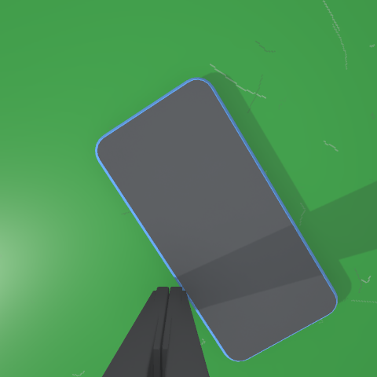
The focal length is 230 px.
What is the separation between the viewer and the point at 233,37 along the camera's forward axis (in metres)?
0.126

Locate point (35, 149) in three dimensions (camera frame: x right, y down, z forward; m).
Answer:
(-0.090, -0.023, 0.136)

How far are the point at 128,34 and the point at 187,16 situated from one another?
0.112ft

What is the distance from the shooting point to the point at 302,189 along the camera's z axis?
13.3cm

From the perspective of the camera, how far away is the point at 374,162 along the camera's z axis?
130 mm

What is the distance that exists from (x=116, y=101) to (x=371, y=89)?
145 mm

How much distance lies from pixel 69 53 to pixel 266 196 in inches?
5.42

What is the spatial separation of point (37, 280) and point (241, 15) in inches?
7.78

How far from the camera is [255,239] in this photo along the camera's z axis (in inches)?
5.06

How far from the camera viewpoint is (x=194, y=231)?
0.129m

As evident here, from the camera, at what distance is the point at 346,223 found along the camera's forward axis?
134 millimetres

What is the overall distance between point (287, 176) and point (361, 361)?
0.418ft

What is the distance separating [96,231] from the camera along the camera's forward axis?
0.458 ft

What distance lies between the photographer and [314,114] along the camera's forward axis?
0.423 feet

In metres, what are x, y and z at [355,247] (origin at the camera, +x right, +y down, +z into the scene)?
(0.100, 0.036, 0.135)

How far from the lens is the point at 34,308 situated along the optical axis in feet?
0.478

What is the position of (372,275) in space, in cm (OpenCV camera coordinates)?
(11.2, 5.3, 13.6)
